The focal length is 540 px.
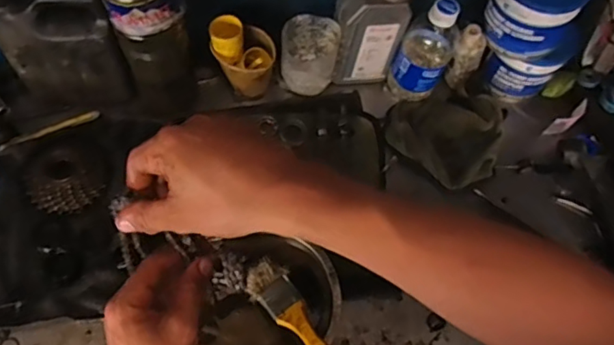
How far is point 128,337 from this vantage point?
1.307 ft

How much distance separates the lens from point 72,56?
585mm

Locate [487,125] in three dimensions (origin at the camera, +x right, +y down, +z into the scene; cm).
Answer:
(22.7, -6.0, 69.3)

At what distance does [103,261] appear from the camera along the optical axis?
0.609m

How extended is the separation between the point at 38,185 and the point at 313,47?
38.2 centimetres

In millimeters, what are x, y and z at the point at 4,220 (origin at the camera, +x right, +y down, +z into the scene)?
(-349, 55, 612)

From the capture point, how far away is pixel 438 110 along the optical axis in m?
0.716

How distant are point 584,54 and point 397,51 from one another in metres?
0.252

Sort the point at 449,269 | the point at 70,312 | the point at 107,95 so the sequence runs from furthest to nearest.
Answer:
the point at 107,95 → the point at 70,312 → the point at 449,269

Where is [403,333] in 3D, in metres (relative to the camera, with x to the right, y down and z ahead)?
(0.103, 0.172, 0.596)

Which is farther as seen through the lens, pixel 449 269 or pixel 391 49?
pixel 391 49

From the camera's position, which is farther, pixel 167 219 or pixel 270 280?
pixel 270 280

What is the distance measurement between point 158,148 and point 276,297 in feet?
0.906

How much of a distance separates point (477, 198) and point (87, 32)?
491 mm

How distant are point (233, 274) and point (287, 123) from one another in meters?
0.208

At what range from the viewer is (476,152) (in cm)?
68.5

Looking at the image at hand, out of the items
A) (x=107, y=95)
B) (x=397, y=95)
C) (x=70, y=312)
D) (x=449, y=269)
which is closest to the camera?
(x=449, y=269)

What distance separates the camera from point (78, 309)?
0.577m

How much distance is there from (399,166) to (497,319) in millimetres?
354

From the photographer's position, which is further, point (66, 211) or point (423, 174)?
point (423, 174)

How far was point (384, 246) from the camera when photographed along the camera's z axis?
345 mm

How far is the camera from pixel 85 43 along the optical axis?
0.576 m

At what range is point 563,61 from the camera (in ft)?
2.347
